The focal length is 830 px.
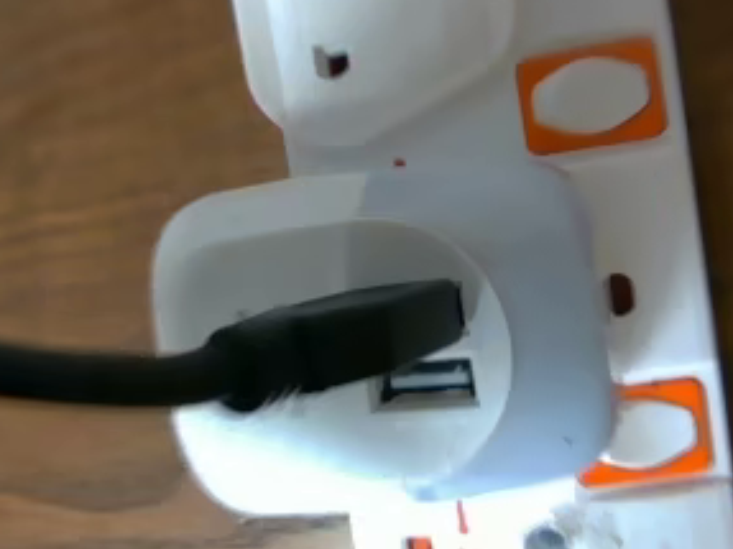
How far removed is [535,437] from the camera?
108 millimetres

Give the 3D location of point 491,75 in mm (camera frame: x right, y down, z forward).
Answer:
(19, -31, 130)

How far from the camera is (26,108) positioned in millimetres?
198

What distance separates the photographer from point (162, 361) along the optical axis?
0.07 meters

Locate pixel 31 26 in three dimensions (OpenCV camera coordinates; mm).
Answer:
(-81, -60, 195)

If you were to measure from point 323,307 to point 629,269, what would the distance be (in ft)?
0.22

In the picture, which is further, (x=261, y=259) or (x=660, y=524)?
(x=660, y=524)

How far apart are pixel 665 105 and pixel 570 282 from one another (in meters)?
0.04

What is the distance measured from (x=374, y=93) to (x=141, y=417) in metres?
0.10

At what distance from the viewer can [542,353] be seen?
0.339 feet

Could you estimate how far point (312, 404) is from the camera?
11.4 cm

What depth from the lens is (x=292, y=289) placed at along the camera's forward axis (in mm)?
111

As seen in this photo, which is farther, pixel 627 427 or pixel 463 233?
pixel 627 427

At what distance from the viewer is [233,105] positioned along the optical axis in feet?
0.59

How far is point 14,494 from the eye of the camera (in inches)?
8.49

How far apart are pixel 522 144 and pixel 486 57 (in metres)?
0.01

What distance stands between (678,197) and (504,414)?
0.164ft

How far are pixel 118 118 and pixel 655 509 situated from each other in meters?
0.14

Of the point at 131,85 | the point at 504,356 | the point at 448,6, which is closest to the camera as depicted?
the point at 504,356

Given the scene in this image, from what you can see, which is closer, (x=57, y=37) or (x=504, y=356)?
(x=504, y=356)

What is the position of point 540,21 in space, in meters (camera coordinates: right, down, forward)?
(0.026, -0.039, 0.128)

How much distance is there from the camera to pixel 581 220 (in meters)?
0.11

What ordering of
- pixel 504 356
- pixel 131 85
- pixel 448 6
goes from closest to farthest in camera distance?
pixel 504 356 → pixel 448 6 → pixel 131 85
